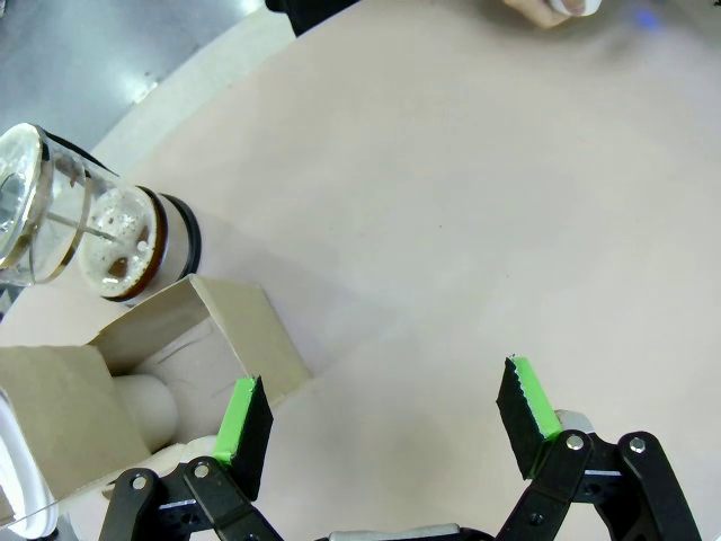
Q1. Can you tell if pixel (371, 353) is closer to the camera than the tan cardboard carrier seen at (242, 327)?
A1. No

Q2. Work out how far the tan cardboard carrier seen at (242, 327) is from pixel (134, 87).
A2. About 1.795 m, straight-line.

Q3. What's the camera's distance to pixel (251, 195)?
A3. Somewhere near 0.318 m.

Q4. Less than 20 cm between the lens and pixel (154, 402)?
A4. No

